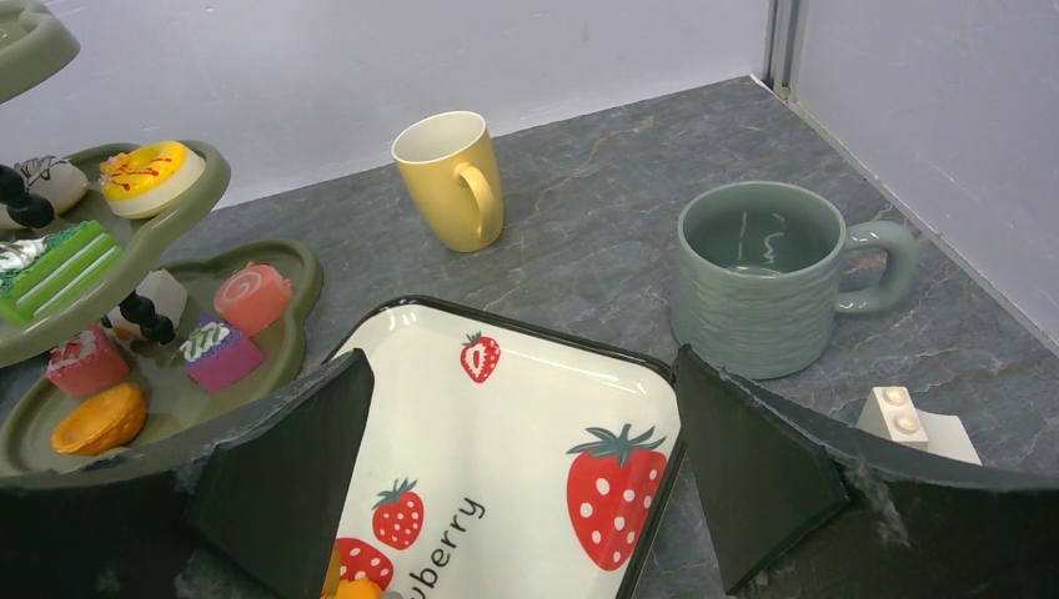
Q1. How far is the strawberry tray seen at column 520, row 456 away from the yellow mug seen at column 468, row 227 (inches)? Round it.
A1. Around 8 in, point to point.

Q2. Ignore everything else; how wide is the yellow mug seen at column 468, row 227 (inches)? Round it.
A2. I'd say 3 in.

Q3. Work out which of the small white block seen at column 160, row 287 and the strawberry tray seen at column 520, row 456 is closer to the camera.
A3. The strawberry tray sits closer.

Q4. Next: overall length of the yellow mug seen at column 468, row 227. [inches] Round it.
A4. Approximately 5 in.

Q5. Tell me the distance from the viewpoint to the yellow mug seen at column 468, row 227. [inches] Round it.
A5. Approximately 18 in.

